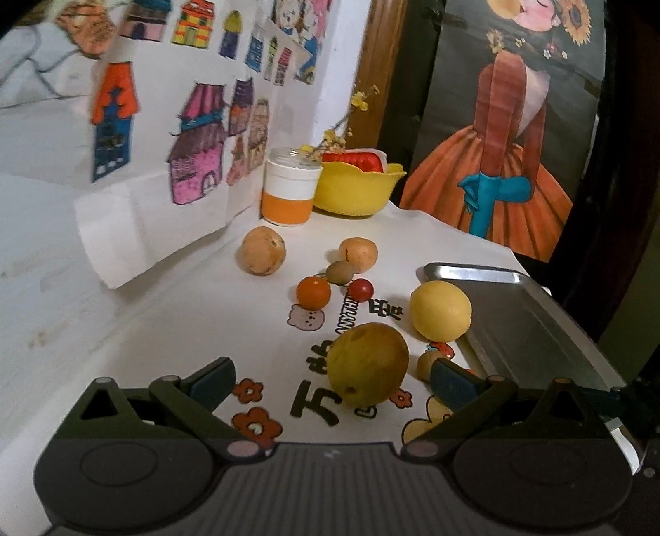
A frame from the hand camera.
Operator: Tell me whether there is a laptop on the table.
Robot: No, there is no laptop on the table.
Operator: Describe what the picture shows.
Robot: A black gripper faces a white table with several round fruits or vegetables, a metal tray, a yellow bowl and a white-and-orange container, with colorful drawings of houses and a painting of a figure in an orange dress behind them.
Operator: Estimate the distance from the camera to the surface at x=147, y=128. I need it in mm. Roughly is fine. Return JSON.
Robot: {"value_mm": 171}
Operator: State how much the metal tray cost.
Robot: Can't tell from the photo.
